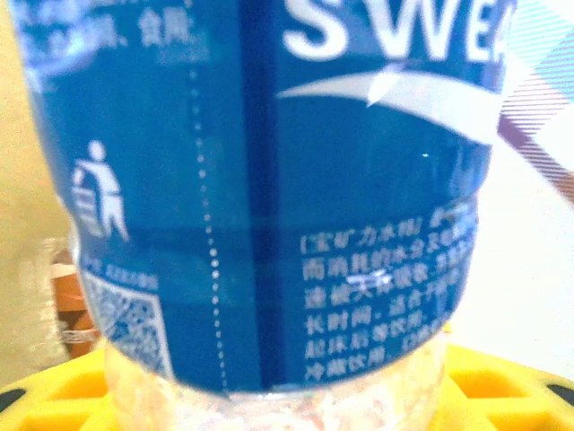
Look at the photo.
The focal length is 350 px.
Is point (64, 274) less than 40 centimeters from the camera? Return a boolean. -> true
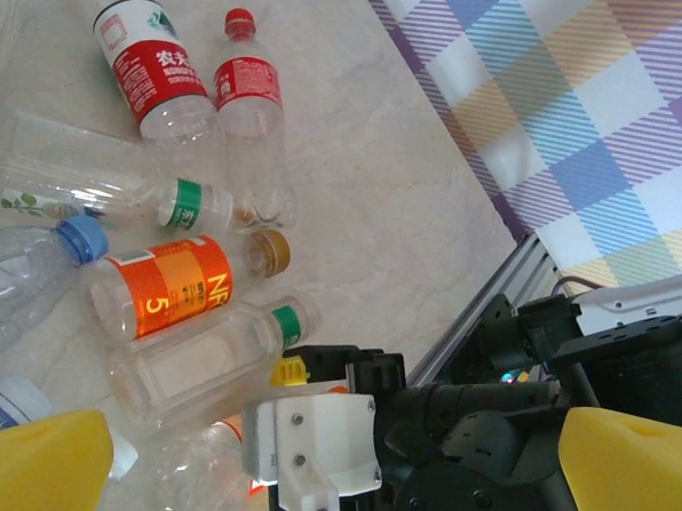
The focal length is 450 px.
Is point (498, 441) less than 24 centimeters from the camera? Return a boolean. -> true
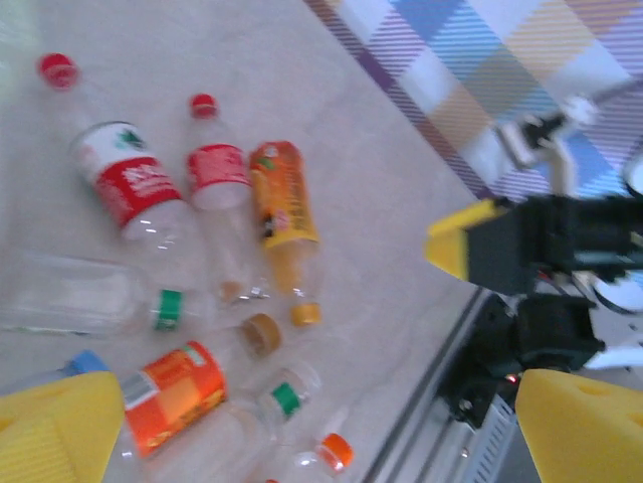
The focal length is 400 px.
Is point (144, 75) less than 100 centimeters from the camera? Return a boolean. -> true
